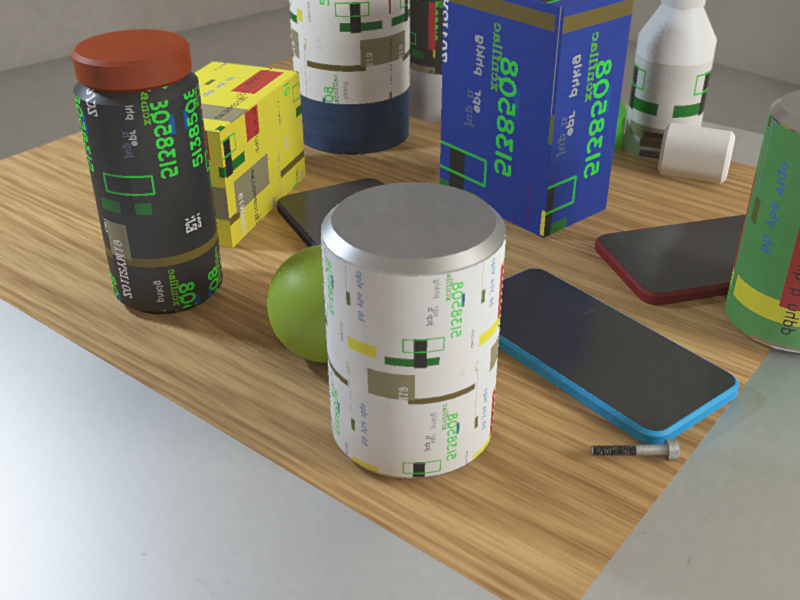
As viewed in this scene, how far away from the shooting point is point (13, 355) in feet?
1.555

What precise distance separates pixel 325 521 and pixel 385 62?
0.387m

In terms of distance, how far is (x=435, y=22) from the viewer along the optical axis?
700mm

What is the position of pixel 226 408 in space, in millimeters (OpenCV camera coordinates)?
(-83, 52, 437)

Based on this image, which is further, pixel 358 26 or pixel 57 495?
pixel 358 26

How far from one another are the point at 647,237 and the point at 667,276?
0.046m

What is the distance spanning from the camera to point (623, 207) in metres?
0.615

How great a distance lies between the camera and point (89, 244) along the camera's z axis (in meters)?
0.573

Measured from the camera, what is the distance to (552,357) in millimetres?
457

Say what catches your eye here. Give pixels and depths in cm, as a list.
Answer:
- can (412, 326): 34.8 cm
- charger (691, 151): 63.2 cm

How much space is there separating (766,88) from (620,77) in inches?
123.23

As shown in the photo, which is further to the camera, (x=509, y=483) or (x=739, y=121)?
(x=739, y=121)

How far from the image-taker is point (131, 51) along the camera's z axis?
44.0cm

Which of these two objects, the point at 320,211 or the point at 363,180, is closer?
the point at 320,211

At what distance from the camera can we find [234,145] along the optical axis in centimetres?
54.7

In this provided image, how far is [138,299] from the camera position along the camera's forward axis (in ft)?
1.624

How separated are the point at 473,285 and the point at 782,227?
0.607ft

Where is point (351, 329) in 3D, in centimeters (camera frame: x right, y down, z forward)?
(-1.9, 1.2, 36.0)
